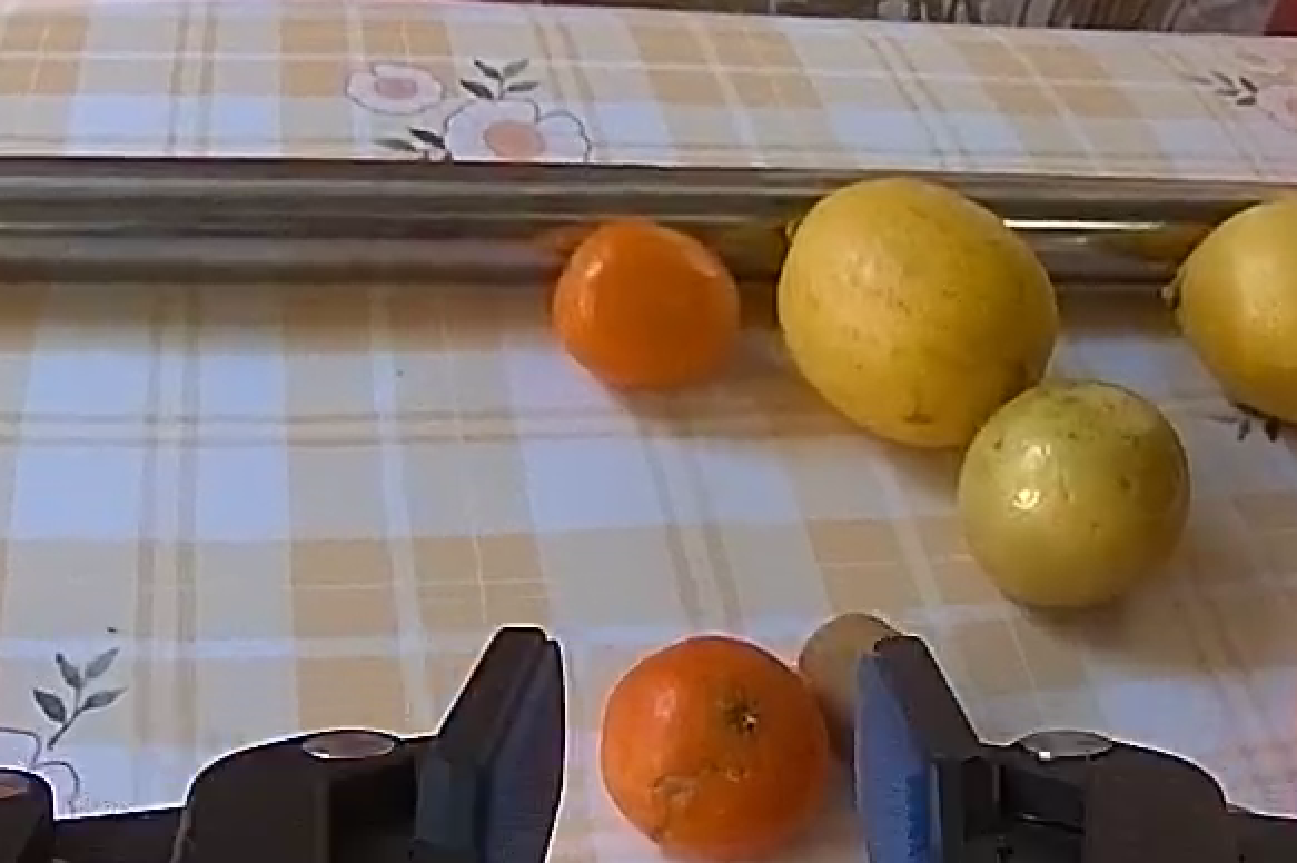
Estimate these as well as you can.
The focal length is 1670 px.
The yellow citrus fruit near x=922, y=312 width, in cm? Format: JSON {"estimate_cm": 5.7}
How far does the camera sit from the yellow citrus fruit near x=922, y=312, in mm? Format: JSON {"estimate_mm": 337}
